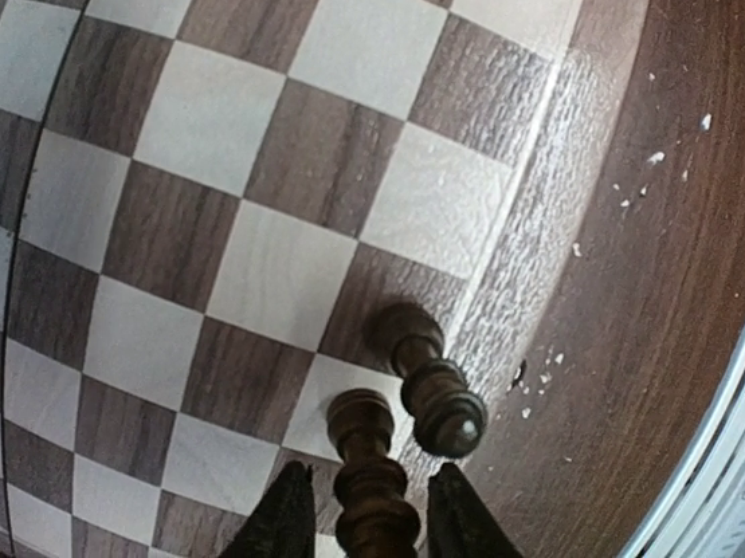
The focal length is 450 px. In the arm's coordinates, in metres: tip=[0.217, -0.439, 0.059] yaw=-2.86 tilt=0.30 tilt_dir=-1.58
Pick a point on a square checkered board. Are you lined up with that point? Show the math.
Square checkered board: pixel (236, 107)
Where the gripper would land: (364, 430)
Offset right in the picture ≈ -0.030 m
Offset up in the picture ≈ 0.085 m
Picture right, in the arm's axes = (cos(yaw), sin(yaw)) = (cos(-2.86), sin(-2.86)) = (-0.961, -0.278)
Picture up, in the arm's axes = (-sin(yaw), cos(yaw)) = (0.278, -0.961)
Move = offset right × picture right + offset up × picture up = -0.030 × (-0.961, -0.278) + 0.085 × (0.278, -0.961) = (0.052, -0.073) m
New position = tip + move = (0.217, -0.439) + (0.052, -0.073) = (0.269, -0.512) m
Length of the move = √(0.052² + (-0.073)²) = 0.090 m
Lined up (within 0.02 m)? 0.090 ≥ 0.02, so no
